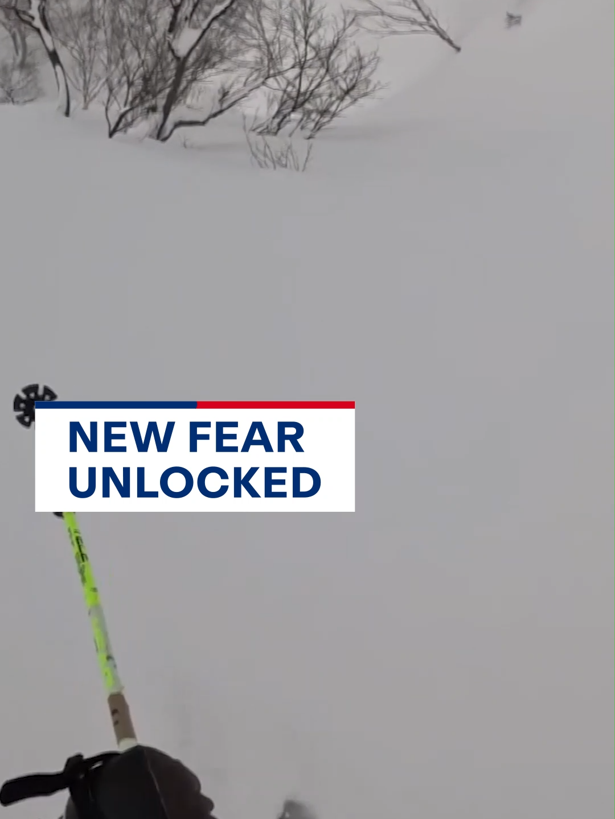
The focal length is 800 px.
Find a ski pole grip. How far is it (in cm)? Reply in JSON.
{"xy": [121, 722], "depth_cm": 103.2}
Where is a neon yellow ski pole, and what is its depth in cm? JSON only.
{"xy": [101, 640], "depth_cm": 112.5}
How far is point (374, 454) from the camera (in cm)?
164.0
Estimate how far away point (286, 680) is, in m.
1.295
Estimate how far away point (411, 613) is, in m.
1.375
